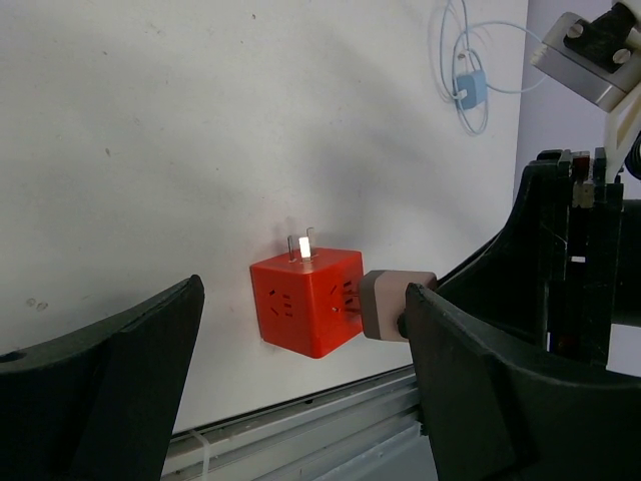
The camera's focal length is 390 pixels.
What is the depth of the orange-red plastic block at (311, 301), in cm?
24.9
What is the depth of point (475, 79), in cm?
49.3
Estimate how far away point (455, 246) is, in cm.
53.7
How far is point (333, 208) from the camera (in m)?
0.344
